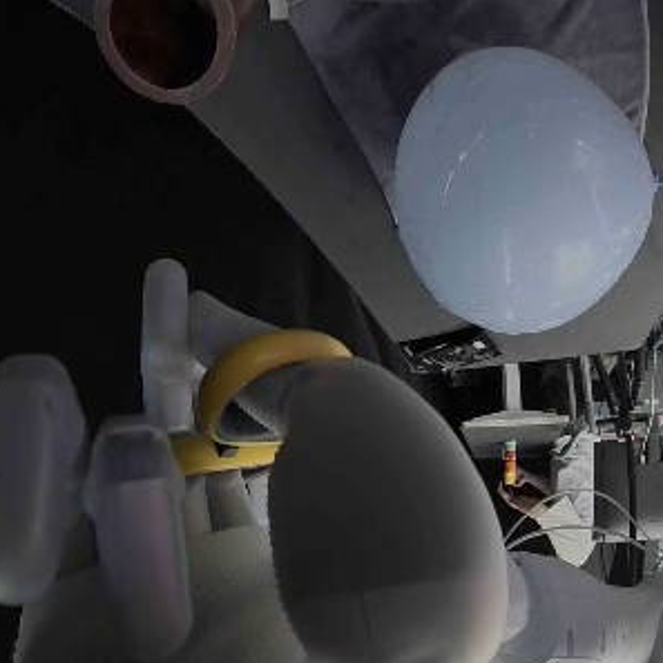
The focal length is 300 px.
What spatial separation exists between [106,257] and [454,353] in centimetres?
72.4

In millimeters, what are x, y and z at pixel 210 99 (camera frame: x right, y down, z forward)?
(-108, -189, 253)

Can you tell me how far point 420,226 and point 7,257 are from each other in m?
0.53

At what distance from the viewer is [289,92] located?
0.848ft

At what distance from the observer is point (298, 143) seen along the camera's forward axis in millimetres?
305

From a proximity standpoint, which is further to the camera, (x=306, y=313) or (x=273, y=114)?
(x=306, y=313)

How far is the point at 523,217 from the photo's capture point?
15.2cm

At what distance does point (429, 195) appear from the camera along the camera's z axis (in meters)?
0.19

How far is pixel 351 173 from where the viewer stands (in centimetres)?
33.6

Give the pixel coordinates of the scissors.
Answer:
(264, 360)

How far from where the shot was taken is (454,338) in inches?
25.34

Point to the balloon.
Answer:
(521, 186)

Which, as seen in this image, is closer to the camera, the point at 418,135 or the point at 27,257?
the point at 418,135

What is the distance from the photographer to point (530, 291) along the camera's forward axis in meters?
0.17

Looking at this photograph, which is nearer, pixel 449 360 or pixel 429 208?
pixel 429 208

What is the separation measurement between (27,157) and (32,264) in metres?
0.15

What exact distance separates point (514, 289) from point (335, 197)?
243 millimetres

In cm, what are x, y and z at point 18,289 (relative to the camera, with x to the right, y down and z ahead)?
(-43.2, -7.0, 27.4)

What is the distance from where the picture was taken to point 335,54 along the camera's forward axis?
0.23 meters
